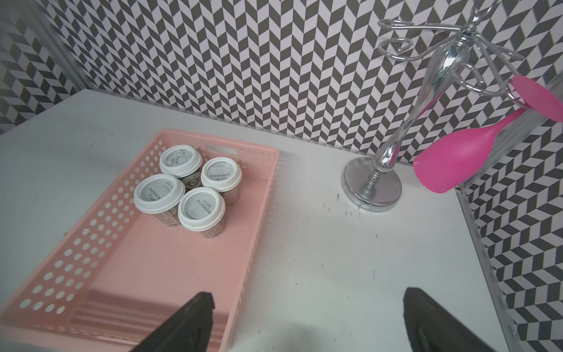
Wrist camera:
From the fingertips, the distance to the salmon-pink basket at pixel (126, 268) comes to 38 centimeters.
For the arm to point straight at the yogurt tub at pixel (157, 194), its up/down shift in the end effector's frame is 8 centimeters down.
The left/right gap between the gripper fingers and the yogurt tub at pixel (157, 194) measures 24 centimeters left.
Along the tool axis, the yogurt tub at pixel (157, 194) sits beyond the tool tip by 23 centimeters.
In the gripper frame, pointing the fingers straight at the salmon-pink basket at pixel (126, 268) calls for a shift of 29 centimeters left and 17 centimeters down.
